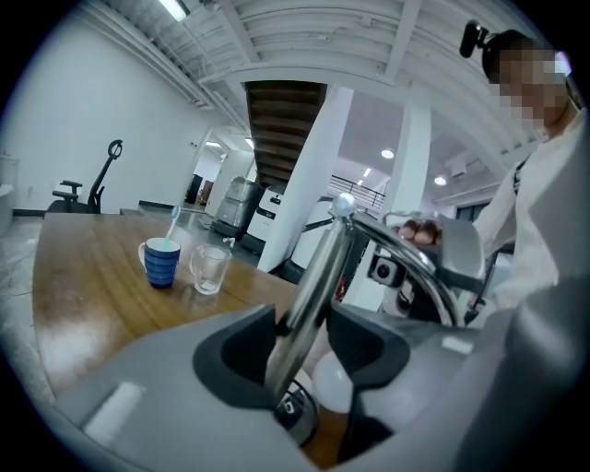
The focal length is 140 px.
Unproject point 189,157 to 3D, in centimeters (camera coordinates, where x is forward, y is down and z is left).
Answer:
(231.2, -168.2, 234.0)

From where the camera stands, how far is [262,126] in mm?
2018

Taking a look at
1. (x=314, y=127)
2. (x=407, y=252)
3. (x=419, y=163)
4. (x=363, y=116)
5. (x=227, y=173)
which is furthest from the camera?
(x=227, y=173)

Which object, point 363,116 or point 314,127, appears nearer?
point 314,127

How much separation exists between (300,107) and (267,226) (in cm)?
180.5

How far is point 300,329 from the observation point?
9.8 centimetres

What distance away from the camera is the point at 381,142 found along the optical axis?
8.237 ft

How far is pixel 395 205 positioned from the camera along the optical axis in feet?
2.68

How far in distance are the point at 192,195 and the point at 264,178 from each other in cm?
216.9

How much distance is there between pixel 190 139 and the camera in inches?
83.32

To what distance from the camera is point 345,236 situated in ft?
0.33

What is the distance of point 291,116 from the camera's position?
1.80m

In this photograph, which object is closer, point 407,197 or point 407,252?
point 407,252

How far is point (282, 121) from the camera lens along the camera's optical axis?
186.9cm

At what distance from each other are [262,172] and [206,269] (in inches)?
120.18

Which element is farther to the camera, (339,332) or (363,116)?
(363,116)

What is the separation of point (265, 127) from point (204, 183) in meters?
2.48

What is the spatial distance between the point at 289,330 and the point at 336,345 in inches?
1.53

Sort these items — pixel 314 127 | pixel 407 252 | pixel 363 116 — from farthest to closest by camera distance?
1. pixel 363 116
2. pixel 314 127
3. pixel 407 252

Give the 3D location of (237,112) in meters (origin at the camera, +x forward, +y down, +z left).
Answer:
(2.127, -2.463, 1.220)

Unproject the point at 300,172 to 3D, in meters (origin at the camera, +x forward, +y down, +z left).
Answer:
(1.180, -0.557, -0.019)

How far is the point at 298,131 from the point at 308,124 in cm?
18.9

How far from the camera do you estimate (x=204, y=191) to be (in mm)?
3291
